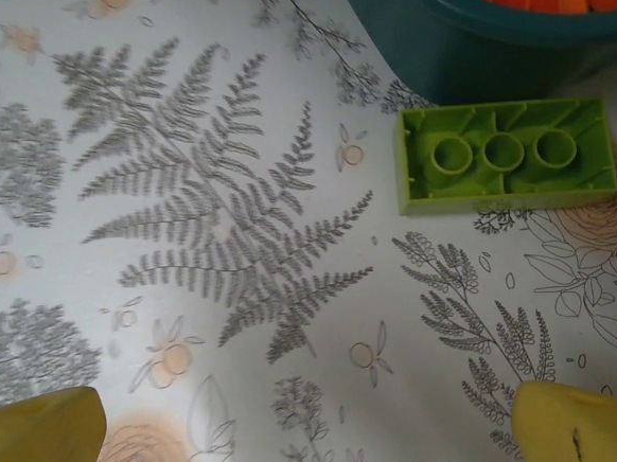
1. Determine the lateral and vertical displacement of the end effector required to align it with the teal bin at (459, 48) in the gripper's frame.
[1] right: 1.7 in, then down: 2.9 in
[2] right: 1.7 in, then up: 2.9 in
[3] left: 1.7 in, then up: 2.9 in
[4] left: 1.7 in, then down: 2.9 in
2
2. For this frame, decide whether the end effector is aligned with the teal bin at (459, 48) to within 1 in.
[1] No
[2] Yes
1
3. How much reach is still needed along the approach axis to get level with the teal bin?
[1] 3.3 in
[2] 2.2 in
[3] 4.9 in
2
